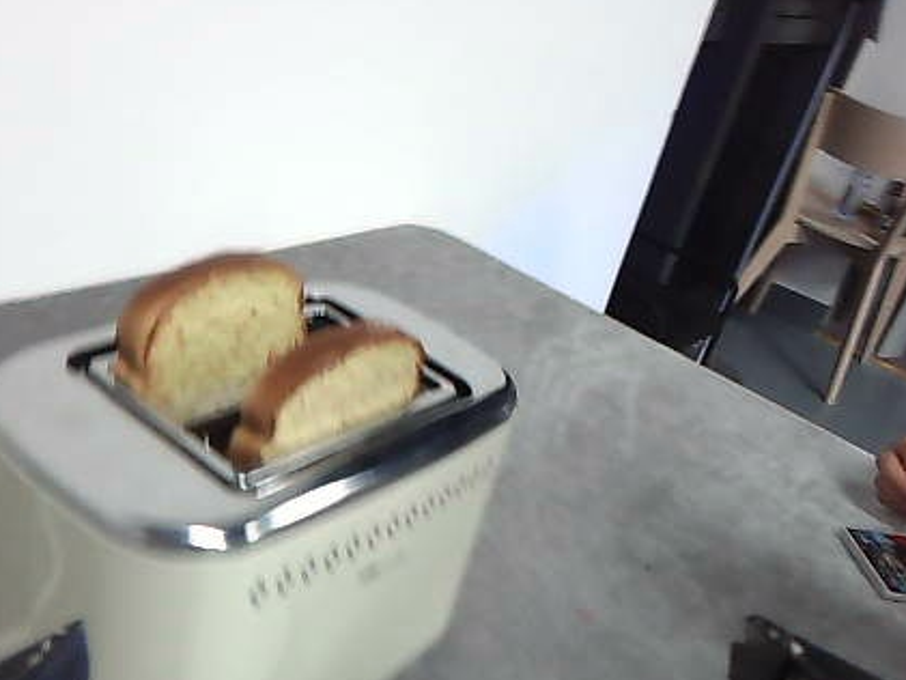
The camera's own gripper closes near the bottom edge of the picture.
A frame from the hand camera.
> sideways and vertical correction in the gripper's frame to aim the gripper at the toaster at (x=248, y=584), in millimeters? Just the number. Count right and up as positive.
[-65, -109]
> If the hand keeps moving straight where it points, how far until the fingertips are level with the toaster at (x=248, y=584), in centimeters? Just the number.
22.4
